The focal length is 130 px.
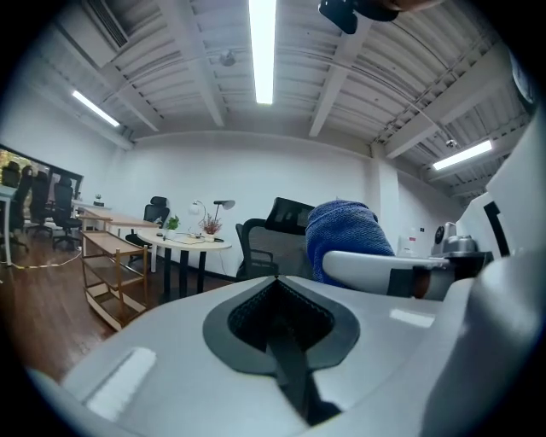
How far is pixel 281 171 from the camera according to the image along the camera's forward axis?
2.07 metres

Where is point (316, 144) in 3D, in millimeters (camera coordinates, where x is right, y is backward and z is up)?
(803, -2113, 1278)

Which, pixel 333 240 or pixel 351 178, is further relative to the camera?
pixel 351 178

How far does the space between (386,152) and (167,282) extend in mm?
4130

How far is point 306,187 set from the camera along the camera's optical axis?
80.95 inches

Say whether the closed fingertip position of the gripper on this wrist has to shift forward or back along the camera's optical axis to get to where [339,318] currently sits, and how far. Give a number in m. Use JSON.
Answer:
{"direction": "back", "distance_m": 0.061}

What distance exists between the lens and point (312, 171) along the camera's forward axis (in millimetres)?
2080

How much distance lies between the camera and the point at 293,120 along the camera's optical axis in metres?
2.08

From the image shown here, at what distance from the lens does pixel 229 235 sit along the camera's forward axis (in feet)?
6.44

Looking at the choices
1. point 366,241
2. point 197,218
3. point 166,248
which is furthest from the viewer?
point 197,218

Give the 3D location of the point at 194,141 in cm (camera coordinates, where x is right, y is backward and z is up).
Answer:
(-151.8, -208.5, 143.2)

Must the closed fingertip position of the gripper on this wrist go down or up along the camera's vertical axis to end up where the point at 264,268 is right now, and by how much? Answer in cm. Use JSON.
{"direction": "down", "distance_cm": 18.8}

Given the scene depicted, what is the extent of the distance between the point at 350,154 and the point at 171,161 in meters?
3.47

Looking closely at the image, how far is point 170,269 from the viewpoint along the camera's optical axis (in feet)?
3.81

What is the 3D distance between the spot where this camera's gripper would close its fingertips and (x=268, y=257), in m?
0.49

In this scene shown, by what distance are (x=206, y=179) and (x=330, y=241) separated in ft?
7.67

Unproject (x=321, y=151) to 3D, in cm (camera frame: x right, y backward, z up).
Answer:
(87.2, -210.9, 114.2)

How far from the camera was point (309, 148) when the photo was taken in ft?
6.91

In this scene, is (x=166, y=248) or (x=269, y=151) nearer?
(x=166, y=248)

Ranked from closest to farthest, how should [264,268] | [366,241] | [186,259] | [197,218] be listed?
1. [366,241]
2. [264,268]
3. [186,259]
4. [197,218]

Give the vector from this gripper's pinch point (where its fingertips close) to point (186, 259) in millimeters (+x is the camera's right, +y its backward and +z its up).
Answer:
(-779, -880, -344)

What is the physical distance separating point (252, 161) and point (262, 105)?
102.6cm

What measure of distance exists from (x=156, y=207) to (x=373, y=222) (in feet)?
9.33

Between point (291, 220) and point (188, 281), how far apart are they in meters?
1.87

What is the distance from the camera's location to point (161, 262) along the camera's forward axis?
1.82 metres

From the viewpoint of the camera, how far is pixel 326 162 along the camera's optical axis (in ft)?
6.89
